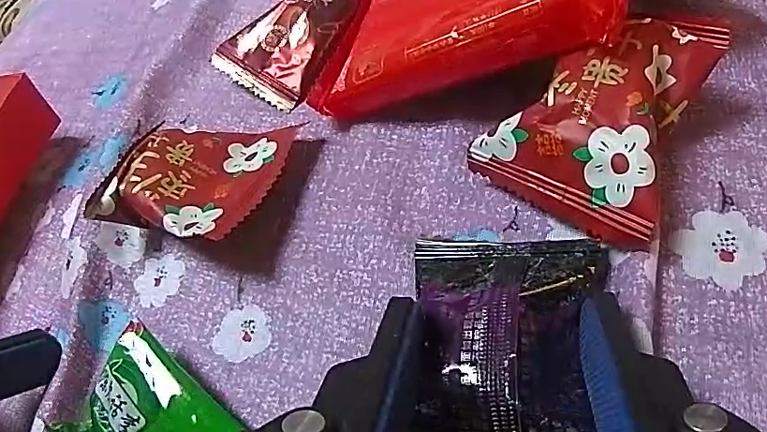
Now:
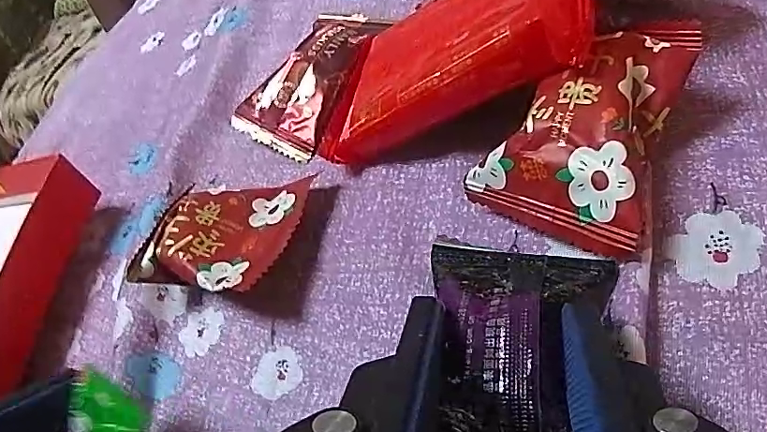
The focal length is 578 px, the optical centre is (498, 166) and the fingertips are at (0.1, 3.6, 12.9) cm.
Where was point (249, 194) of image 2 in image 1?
[225, 137]
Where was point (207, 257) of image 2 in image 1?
[175, 199]
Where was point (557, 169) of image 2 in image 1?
[575, 147]
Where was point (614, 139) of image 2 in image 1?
[638, 123]
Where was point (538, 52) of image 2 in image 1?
[564, 26]
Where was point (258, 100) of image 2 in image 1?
[242, 41]
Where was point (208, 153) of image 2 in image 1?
[181, 91]
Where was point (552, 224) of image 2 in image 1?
[560, 203]
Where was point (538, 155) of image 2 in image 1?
[555, 130]
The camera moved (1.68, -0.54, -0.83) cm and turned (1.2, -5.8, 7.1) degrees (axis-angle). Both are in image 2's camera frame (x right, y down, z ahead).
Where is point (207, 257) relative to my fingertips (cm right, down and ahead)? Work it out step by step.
Match in image 1: (175, 199)
Lens distortion: significant, but it mostly cancels in the depth
With the camera's turn undone = (175, 199) rotated by (-1.2, 5.8, -7.1) degrees = (254, 244)
Parallax in x = 254 - 207 = 47 px
Pixels from centre = 254 - 498 = -244 px
Depth = (focal length * move right - pixels from centre * move ahead) / parallax = (578 * 1.68 - (-244) * (-0.83)) / 47 = (971.04 - 202.52) / 47 = 768.52 / 47 = 16.4 cm
Right of the camera ~ -9.2 cm
Down from the camera ~ 2.8 cm
From the fingertips = (right, down, depth) - fingertips = (-9.2, 2.8, 16.4) - (0.1, 3.6, 12.9) = (-9.3, -0.8, 3.5) cm
Between the fingers? no
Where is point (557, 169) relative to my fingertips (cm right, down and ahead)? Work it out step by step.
Match in image 1: (575, 147)
Lens distortion: small
With the camera's turn undone = (575, 147) rotated by (-1.2, 5.8, -7.1) degrees = (633, 146)
Parallax in x = 633 - 557 = 76 px
Pixels from centre = 633 - 498 = 135 px
Depth = (focal length * move right - pixels from centre * move ahead) / parallax = (578 * 1.68 - 135 * (-0.83)) / 76 = (971.04 - (-112.05)) / 76 = 1083.09 / 76 = 14.3 cm
Right of the camera = (x - centre x) * depth / focal length = (557 - 498) * 14.3 / 578 = 1.5 cm
Down from the camera = (y - centre y) * depth / focal length = (169 - 166) * 14.3 / 578 = 0.1 cm
From the fingertips = (right, down, depth) - fingertips = (1.5, 0.1, 14.3) - (0.1, 3.6, 12.9) = (1.4, -3.5, 1.4) cm
Between the fingers? no
